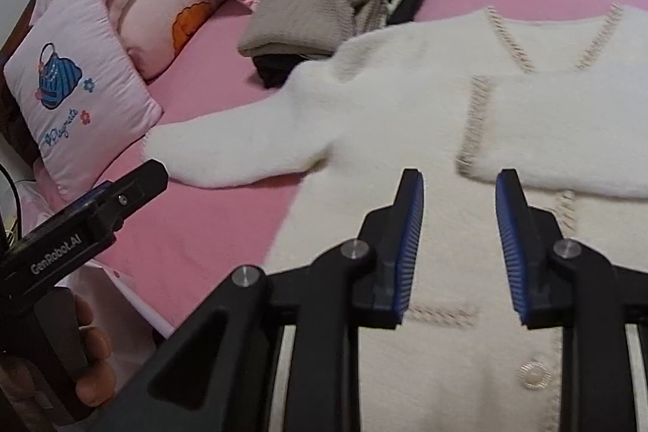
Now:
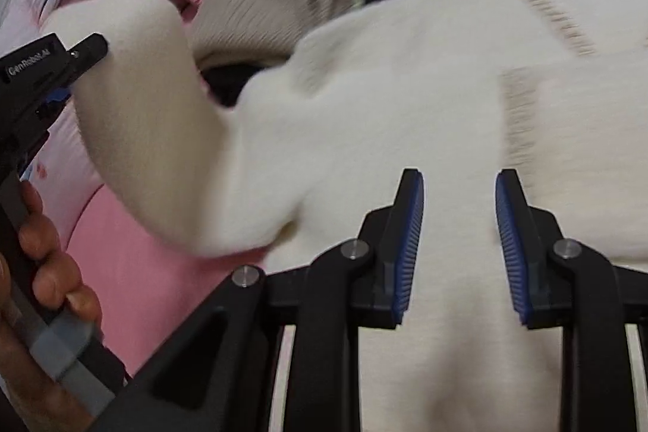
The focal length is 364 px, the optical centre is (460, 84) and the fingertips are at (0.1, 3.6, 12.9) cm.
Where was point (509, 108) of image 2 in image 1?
[472, 98]
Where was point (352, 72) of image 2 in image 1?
[374, 68]
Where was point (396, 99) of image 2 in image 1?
[403, 88]
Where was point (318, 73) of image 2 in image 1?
[352, 66]
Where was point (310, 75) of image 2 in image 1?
[346, 67]
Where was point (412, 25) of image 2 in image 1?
[418, 42]
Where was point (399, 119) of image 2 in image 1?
[403, 99]
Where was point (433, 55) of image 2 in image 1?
[430, 63]
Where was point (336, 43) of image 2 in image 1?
[366, 49]
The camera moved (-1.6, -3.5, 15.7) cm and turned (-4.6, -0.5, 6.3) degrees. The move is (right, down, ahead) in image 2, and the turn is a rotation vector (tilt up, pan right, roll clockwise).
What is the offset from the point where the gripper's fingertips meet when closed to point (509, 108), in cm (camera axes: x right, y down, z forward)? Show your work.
Match in image 1: (472, 98)
Lens distortion: small
Corrected for the turn = (472, 98) rotated by (4.6, 0.5, -6.3) degrees = (475, 67)
Parallax in y = 67 − 108 = -41 px
Pixels from centre = 67 − 84 = -17 px
Depth = (focal length × move down − pixels from centre × move ahead) ÷ parallax = (364 × (-3.5) − (-17) × 15.7) ÷ (-41) = (-1274 − (-266.9)) ÷ (-41) = -1007.1 ÷ (-41) = 24.6 cm
Right of the camera = (x − centre x) × depth ÷ focal length = (509 − 460) × 24.6 ÷ 364 = 3.3 cm
Down from the camera = (y − centre y) × depth ÷ focal length = (108 − 84) × 24.6 ÷ 364 = 1.6 cm
Offset = (right, down, depth) − fingertips = (3.3, 1.6, 24.6) − (0.1, 3.6, 12.9) = (3.2, -2.0, 11.7) cm
Between the fingers? no
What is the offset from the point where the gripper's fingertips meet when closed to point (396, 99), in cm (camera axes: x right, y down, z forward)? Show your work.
Match in image 1: (403, 88)
Lens distortion: small
Corrected for the turn = (403, 88) rotated by (4.6, 0.5, -6.3) degrees = (405, 65)
Parallax in y = 65 − 99 = -34 px
Pixels from centre = 65 − 84 = -19 px
Depth = (focal length × move down − pixels from centre × move ahead) ÷ parallax = (364 × (-3.5) − (-19) × 15.7) ÷ (-34) = (-1274 − (-298.3)) ÷ (-34) = -975.7 ÷ (-34) = 28.7 cm
Right of the camera = (x − centre x) × depth ÷ focal length = (396 − 460) × 28.7 ÷ 364 = -5.0 cm
Down from the camera = (y − centre y) × depth ÷ focal length = (99 − 84) × 28.7 ÷ 364 = 1.2 cm
Offset = (right, down, depth) − fingertips = (-5.0, 1.2, 28.7) − (0.1, 3.6, 12.9) = (-5.1, -2.4, 15.8) cm
Between the fingers? no
